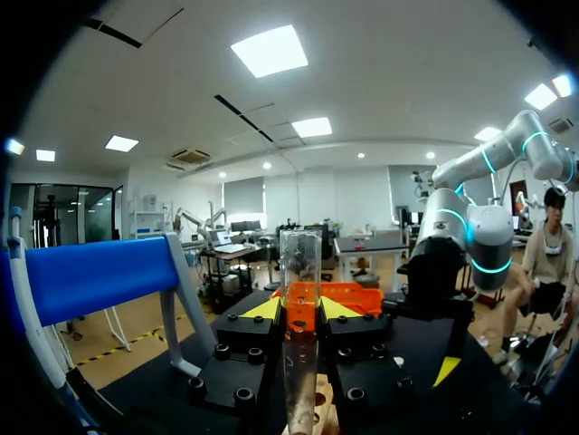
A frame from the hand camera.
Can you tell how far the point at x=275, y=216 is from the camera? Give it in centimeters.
559.8 cm
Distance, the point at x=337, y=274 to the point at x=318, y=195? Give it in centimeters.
251.7 cm
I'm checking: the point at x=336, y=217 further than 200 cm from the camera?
yes
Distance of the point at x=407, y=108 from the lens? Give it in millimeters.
2122 mm
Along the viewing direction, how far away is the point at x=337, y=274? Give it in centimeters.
347.6 cm
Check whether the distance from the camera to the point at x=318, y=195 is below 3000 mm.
no
